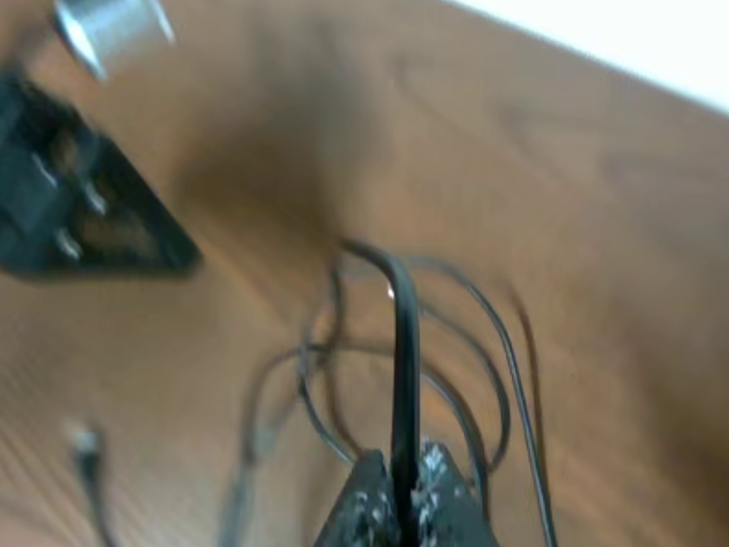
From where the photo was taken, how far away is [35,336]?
42.2 centimetres

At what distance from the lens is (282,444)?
36.8 cm

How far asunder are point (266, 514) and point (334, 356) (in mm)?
105

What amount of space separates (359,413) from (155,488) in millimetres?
131

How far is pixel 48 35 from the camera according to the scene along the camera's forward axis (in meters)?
0.584

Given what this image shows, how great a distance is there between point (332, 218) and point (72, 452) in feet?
0.763

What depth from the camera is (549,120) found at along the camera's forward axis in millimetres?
480

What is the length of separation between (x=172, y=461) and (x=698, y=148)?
1.450 ft

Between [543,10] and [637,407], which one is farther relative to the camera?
[543,10]

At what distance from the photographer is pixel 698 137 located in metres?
0.460

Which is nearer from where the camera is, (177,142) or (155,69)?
(177,142)

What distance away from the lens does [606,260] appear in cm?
41.2

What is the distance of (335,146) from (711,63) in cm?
30.0

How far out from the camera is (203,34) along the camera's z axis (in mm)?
565

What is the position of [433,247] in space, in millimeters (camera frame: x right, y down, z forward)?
(50, -18, 429)

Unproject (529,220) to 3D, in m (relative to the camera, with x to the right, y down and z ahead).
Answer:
(0.121, -0.039, 0.434)

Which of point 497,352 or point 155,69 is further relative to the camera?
point 155,69

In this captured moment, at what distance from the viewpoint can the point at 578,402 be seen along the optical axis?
36.5cm

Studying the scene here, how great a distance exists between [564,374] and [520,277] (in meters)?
0.075

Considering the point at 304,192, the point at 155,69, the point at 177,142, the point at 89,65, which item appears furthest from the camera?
the point at 155,69

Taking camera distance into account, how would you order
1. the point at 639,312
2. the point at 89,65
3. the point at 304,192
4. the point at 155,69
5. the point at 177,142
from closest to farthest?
1. the point at 89,65
2. the point at 639,312
3. the point at 304,192
4. the point at 177,142
5. the point at 155,69

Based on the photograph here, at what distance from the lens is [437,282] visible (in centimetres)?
41.5

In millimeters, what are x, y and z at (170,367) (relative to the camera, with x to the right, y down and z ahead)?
(-129, 63, 401)
